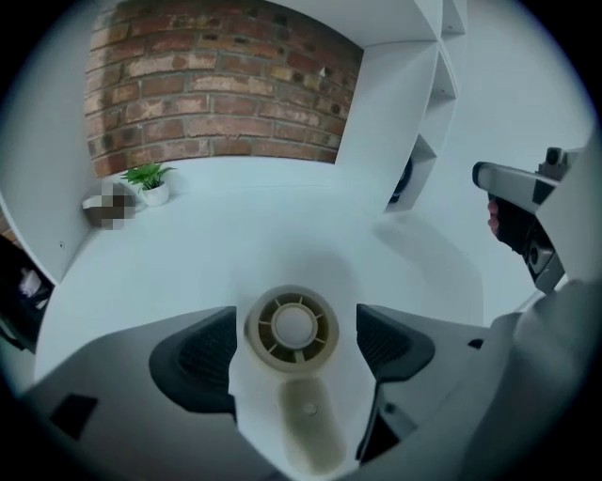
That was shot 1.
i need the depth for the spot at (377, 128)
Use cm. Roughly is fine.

About 30 cm from the camera.

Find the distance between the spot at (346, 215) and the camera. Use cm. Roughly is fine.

It's roughly 36 cm from the lens.

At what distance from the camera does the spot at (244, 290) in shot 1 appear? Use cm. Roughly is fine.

Its depth is about 16 cm.

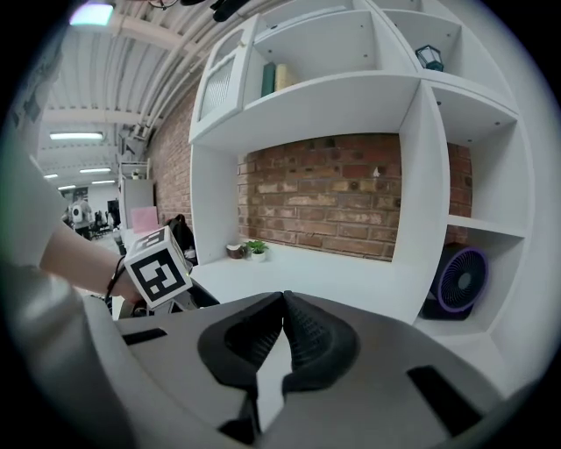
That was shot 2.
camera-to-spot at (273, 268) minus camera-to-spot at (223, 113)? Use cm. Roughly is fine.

The gap is 23 cm.

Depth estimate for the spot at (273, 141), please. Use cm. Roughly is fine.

Roughly 49 cm from the viewpoint.

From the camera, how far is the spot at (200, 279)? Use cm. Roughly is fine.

Looks like 43 cm.

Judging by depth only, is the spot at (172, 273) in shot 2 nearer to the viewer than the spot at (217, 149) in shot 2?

yes

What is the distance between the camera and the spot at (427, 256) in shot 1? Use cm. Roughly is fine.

Looks like 31 cm.

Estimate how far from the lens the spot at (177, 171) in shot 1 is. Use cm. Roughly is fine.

Its depth is about 25 cm.

